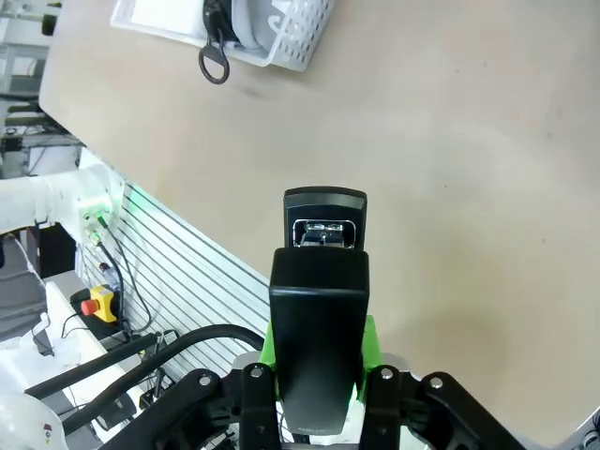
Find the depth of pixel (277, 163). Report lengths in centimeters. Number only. 34.6
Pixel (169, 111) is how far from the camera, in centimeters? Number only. 40.9
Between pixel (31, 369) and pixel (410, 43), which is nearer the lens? pixel (410, 43)
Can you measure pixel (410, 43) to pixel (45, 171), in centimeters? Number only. 238.2
